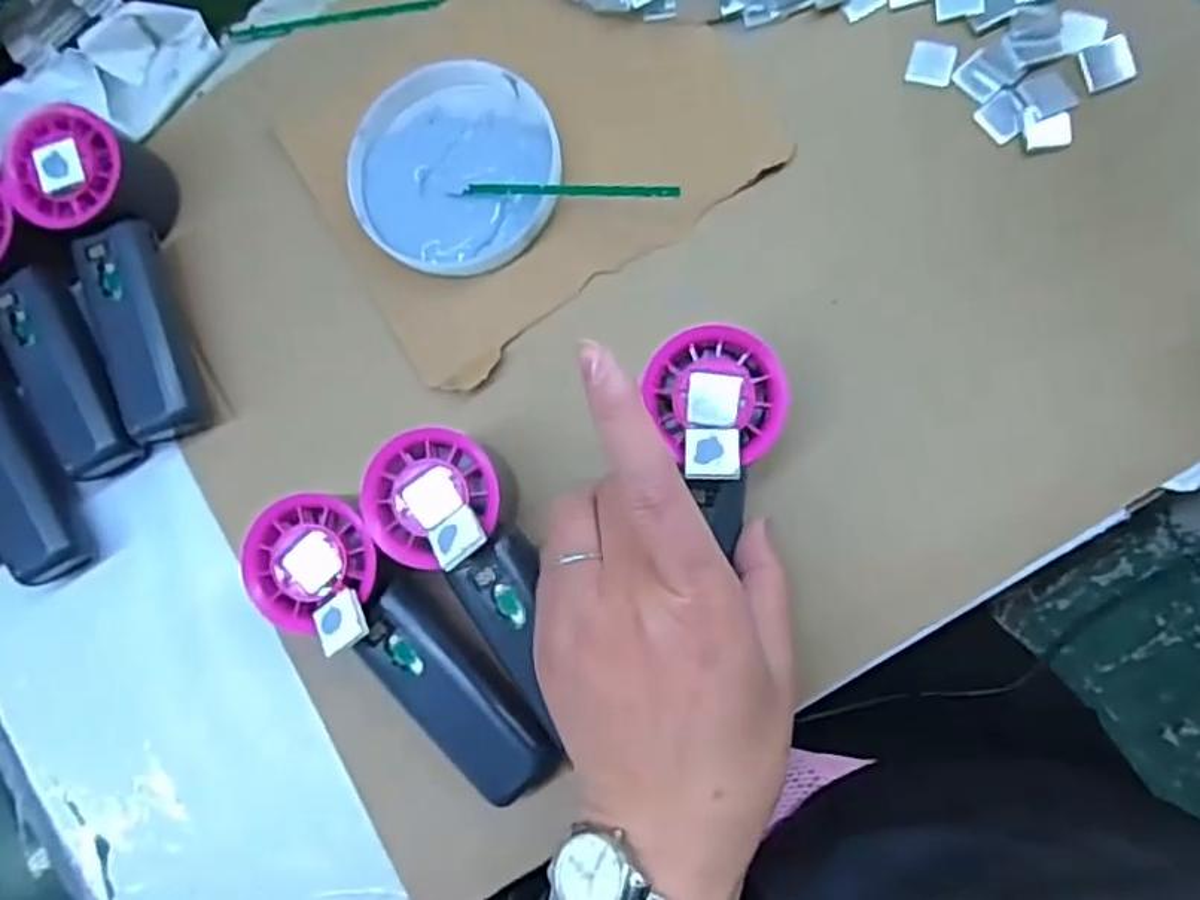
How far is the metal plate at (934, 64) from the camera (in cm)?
38.2
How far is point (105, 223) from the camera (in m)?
0.37
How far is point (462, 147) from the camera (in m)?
0.39
